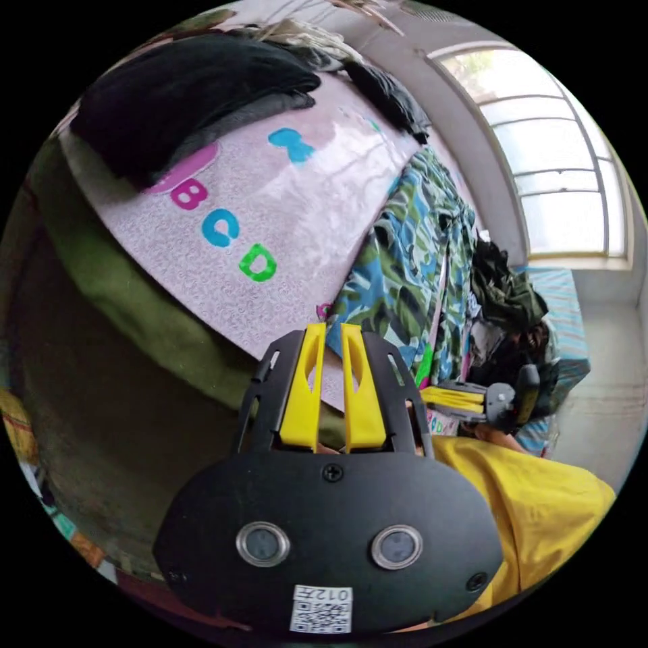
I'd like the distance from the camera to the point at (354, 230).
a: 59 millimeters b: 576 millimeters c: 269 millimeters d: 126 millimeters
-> c: 269 millimeters
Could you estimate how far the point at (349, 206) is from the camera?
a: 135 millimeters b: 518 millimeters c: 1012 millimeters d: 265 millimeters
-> d: 265 millimeters
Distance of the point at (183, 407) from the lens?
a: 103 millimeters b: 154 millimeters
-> b: 154 millimeters
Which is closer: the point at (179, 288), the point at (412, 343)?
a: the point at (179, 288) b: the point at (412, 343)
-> a: the point at (179, 288)
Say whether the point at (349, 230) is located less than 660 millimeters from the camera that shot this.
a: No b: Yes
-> b: Yes
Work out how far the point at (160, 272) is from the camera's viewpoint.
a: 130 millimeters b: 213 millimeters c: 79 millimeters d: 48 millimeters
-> a: 130 millimeters
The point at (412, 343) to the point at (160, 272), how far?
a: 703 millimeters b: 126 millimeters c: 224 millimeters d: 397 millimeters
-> d: 397 millimeters
